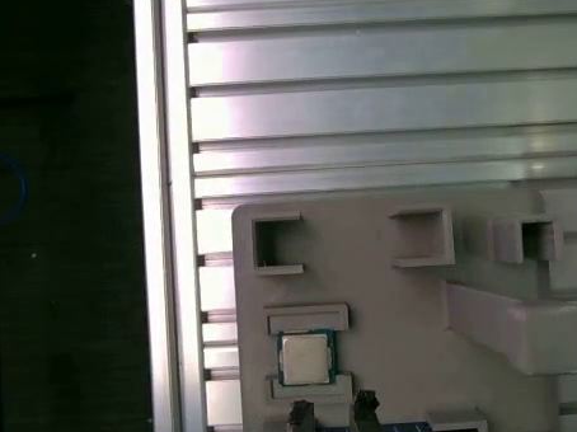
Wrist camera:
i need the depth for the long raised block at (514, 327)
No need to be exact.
21 cm

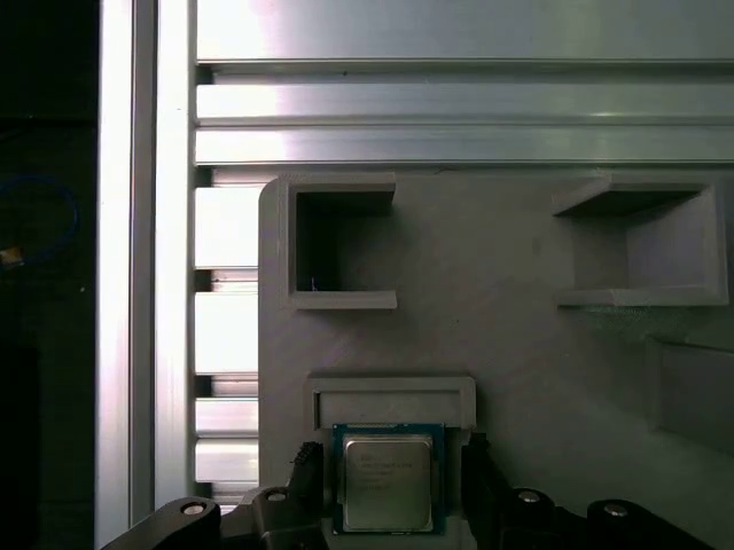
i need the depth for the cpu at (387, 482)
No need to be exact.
15 cm

